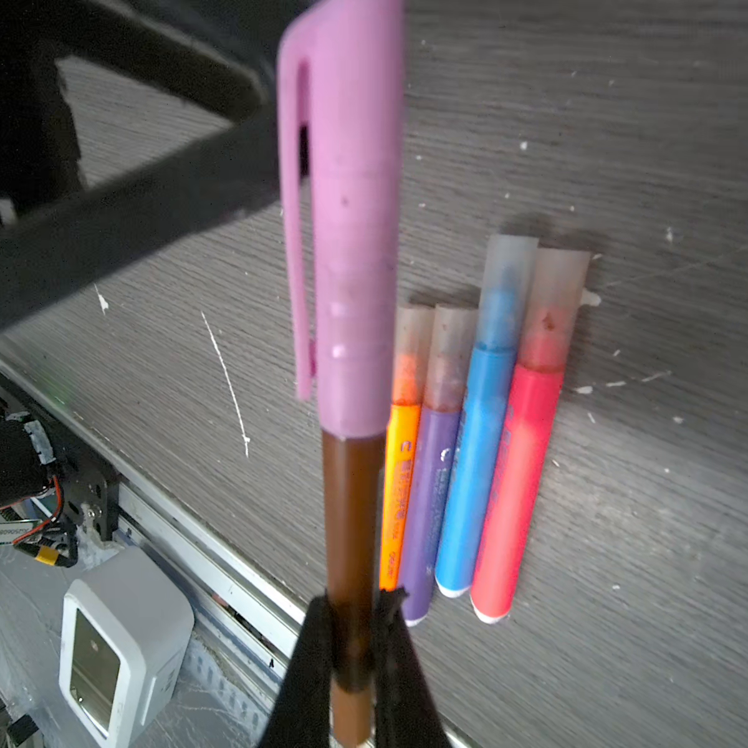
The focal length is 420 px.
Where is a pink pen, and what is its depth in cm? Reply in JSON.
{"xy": [560, 273], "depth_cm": 12.6}
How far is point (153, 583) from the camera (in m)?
0.287
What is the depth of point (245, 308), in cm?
21.2
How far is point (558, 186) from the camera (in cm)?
13.3
